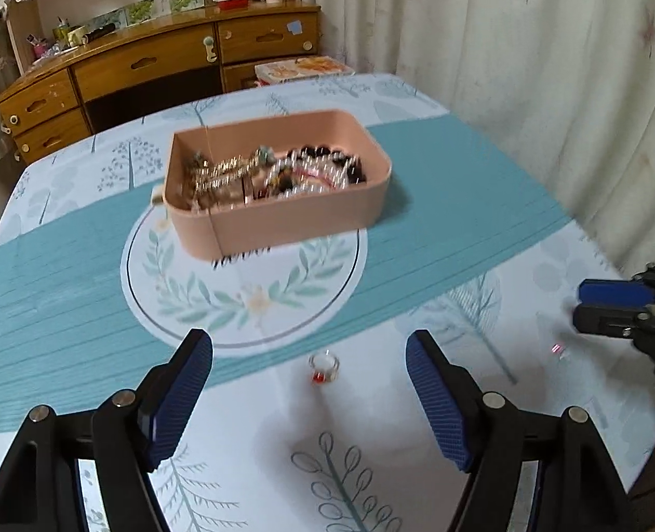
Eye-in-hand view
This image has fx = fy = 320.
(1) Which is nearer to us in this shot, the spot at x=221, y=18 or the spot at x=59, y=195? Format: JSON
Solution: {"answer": "spot at x=59, y=195"}
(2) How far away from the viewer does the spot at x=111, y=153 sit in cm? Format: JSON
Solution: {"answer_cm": 33.1}
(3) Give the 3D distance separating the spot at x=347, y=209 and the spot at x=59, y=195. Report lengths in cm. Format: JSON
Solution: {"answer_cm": 34.6}
